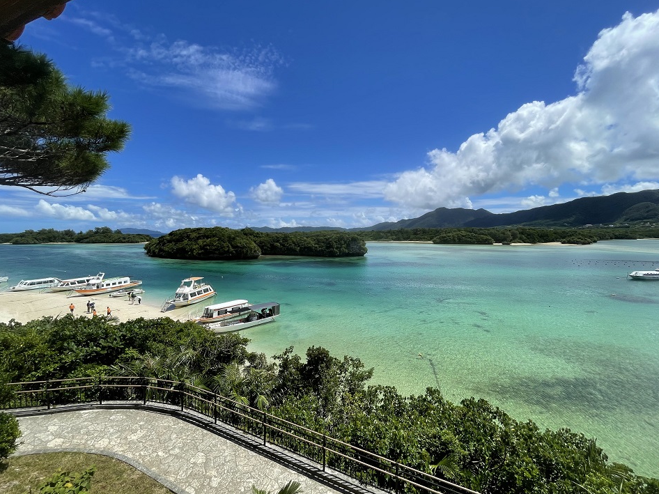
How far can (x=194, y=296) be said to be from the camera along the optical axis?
28.9 meters

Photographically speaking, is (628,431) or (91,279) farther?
(91,279)

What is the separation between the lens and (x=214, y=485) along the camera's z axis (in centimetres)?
535

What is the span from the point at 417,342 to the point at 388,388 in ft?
35.1

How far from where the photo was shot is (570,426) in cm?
1074

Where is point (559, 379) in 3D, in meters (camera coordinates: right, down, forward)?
(10.92, 6.31, 14.45)

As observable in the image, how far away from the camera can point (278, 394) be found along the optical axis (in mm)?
9444

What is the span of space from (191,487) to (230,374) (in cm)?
424

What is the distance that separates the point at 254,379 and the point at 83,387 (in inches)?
174

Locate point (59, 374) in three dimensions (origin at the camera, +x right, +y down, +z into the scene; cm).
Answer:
(-770, 363, 831)

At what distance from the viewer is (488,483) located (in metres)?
5.62

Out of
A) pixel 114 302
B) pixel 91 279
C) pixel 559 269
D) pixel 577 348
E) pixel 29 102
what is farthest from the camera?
pixel 559 269

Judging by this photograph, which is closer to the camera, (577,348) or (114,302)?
(577,348)

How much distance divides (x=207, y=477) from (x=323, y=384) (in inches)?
189

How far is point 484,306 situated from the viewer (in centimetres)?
2855

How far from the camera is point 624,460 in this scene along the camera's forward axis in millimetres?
9083

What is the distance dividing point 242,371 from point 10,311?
2693 centimetres

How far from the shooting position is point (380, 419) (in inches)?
288

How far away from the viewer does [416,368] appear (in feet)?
49.1

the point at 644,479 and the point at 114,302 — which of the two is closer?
the point at 644,479

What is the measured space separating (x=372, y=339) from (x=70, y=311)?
2530 centimetres

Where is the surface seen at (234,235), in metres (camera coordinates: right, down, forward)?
(-23.31, -2.73, 72.05)

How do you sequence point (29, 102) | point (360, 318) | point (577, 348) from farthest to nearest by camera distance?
point (360, 318) > point (577, 348) > point (29, 102)
